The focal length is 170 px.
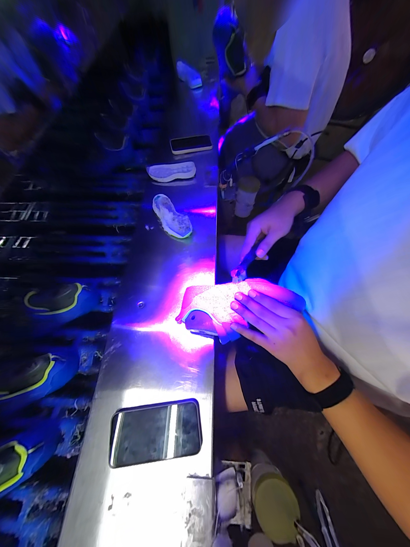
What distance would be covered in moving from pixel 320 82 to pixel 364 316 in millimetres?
650

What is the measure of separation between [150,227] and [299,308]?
0.438 m

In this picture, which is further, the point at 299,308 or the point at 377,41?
the point at 377,41

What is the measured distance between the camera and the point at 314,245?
33.1 cm

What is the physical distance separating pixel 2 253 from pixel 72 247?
9.07 inches

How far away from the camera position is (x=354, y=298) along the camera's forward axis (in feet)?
0.809

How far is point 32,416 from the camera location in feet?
1.257

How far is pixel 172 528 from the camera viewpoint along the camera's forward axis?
0.278 m

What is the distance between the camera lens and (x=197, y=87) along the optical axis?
0.828 meters

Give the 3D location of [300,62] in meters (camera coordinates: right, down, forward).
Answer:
(0.247, -0.544, 0.447)

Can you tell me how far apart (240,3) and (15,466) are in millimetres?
1124

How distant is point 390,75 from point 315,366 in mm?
1942

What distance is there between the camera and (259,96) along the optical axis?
22.96 inches

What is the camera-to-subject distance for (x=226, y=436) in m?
0.844

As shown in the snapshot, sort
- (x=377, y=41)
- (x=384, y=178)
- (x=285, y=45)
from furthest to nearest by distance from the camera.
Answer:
(x=377, y=41) → (x=285, y=45) → (x=384, y=178)

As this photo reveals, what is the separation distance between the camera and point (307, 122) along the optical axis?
21.77 inches

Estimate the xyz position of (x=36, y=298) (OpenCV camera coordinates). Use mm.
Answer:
(-356, 54, 367)

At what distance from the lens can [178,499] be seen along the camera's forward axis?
292 millimetres

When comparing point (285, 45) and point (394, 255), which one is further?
point (285, 45)

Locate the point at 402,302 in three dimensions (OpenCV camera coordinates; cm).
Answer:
(22.1, 3.2, 19.4)

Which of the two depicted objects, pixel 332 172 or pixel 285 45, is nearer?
pixel 332 172

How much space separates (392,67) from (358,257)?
1.810 m

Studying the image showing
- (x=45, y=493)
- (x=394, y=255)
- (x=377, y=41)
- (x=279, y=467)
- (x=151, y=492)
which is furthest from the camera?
(x=377, y=41)
